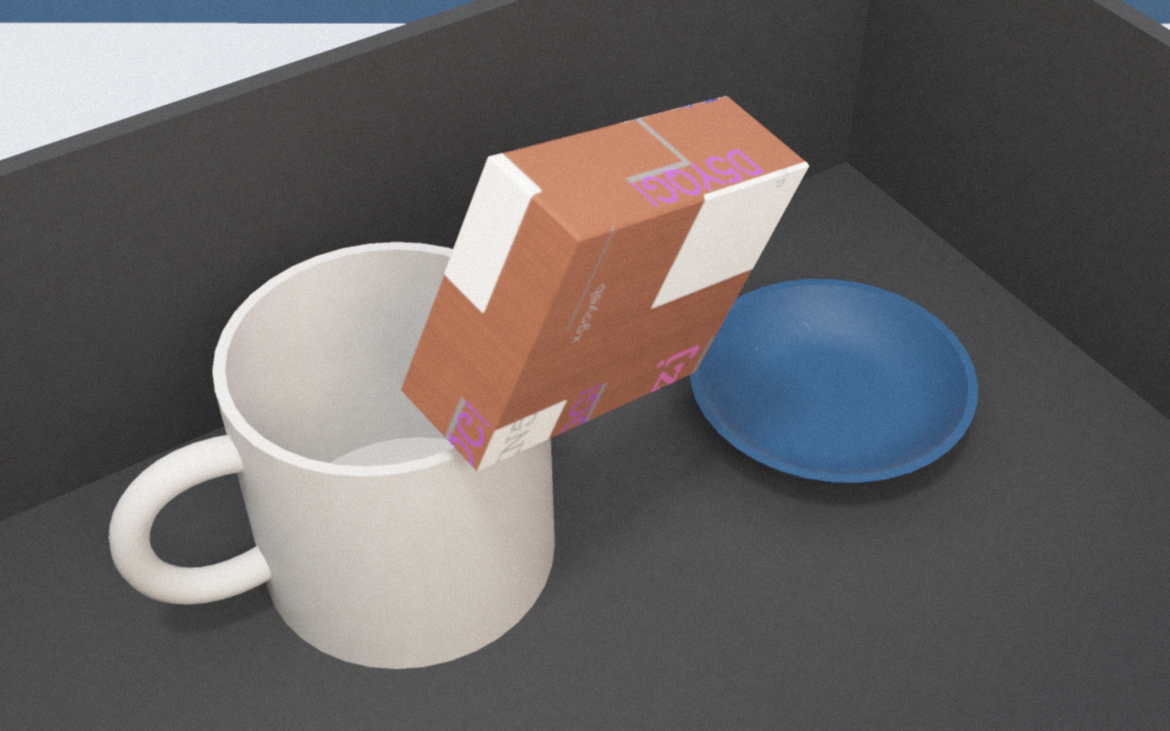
Prompt: closer one? pixel (1147, 403) / the box at (595, 273)
Response: The closer one is the box at (595, 273).

Prompt: Measure how much further back the bowl at (836, 382) is relative to the mug at (345, 528). In centimetres, please. No need to be exact.
Response: Estimated 11 cm.

Prompt: From this vantage point, how far off is pixel (683, 238)? In centimetres, please. No need to be exact.
Response: Looks like 34 cm.

Prompt: What depth does the camera see pixel (1082, 224) at? In centimetres, please. No need to be exact.
Response: 48 cm.

